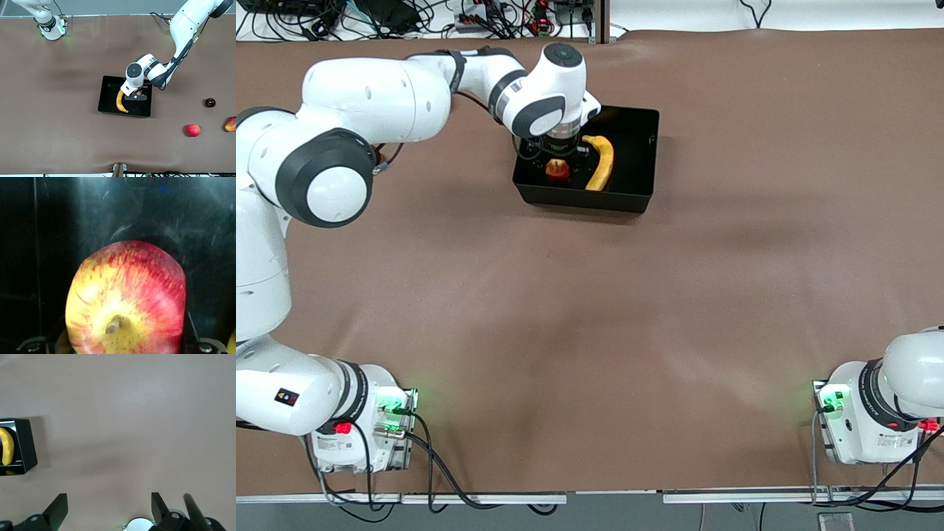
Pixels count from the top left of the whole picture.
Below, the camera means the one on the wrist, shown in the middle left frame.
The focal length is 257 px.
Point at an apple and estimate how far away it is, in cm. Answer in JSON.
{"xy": [125, 308], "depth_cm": 12.2}
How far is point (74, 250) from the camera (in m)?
0.20
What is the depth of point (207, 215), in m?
0.18
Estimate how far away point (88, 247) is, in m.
0.19
